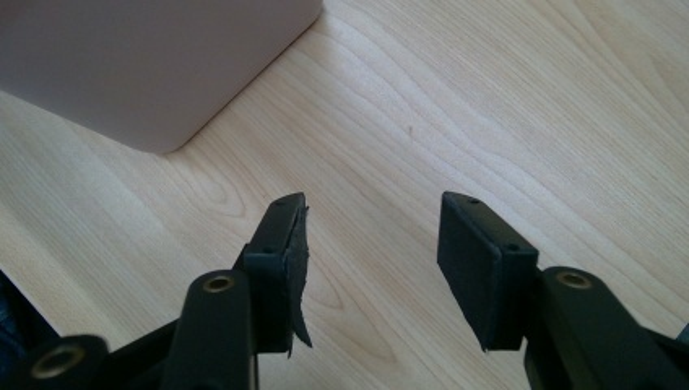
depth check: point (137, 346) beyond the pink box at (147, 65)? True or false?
False.
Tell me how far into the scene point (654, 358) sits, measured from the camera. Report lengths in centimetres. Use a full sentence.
The camera sees point (654, 358) at a depth of 4.9 cm.
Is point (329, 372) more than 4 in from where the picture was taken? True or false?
True.
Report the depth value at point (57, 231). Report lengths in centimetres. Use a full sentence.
Measured from the camera, point (57, 231) is 20.7 cm away.
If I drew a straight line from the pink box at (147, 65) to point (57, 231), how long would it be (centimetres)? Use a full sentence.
A string stretched from the pink box at (147, 65) to point (57, 231) would measure 13.3 cm.
